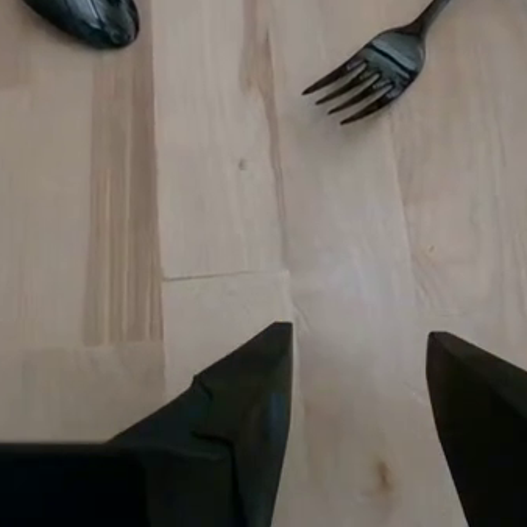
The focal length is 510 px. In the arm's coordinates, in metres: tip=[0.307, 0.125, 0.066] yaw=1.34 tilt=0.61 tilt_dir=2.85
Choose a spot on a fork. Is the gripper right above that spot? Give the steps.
Fork: pixel (384, 58)
Spot straight below the gripper: (335, 354)
Offset right in the image ≈ 0.019 m
Offset up in the image ≈ 0.116 m
Image right, in the arm's axes = (cos(yaw), sin(yaw)) = (cos(1.34), sin(1.34)) = (0.229, 0.973)
Image up, in the arm's axes = (-sin(yaw), cos(yaw)) = (-0.973, 0.229)
Move = offset right × image right + offset up × image up = 0.019 × (0.229, 0.973) + 0.116 × (-0.973, 0.229) = (-0.109, 0.045) m
Goal = tip + move = (0.307, 0.125) + (-0.109, 0.045) = (0.198, 0.170) m
Distance to move = √((-0.109)² + 0.045²) = 0.118 m
Lined up (within 0.02 m)? 0.118 ≥ 0.02, so no
